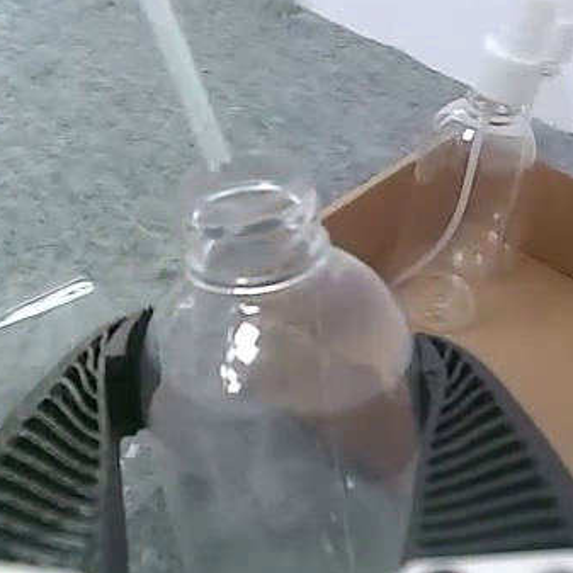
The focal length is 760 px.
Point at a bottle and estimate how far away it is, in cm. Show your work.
Pixel: (283, 427)
Endpoints: (155, 373), (407, 373)
Size in the image = 407 - 155 = 252 px
Actual size ≈ 3.8 cm
Distance = focal length * actual size / size in the image = 760 * 3.8 / 252 = 11.5 cm
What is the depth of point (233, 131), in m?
0.432
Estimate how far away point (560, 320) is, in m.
0.340
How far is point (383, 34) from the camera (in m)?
0.547
